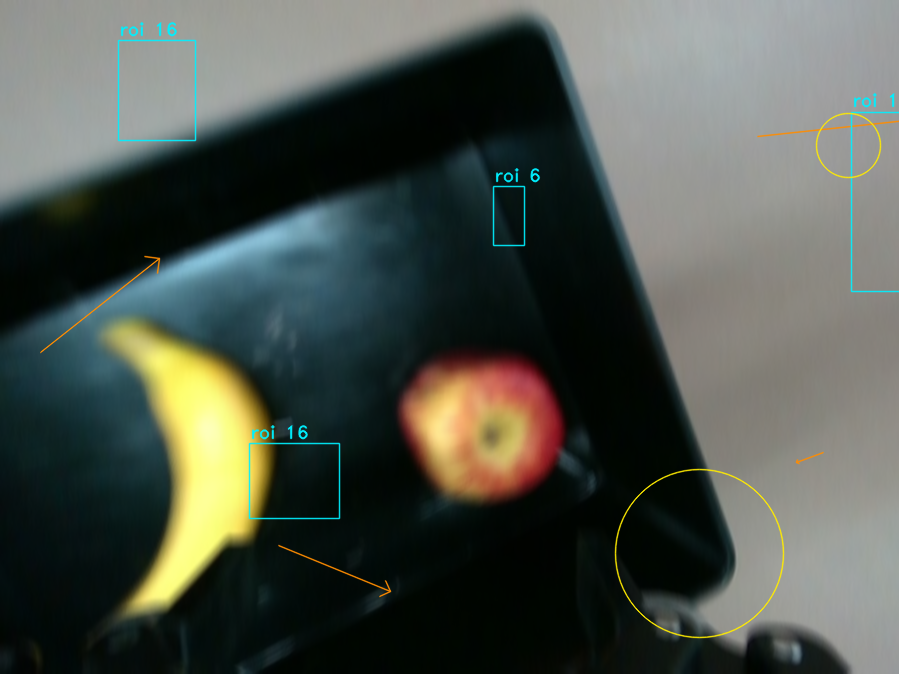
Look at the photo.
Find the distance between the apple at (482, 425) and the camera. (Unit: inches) 9.3 inches
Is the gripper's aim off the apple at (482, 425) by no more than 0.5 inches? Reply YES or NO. NO
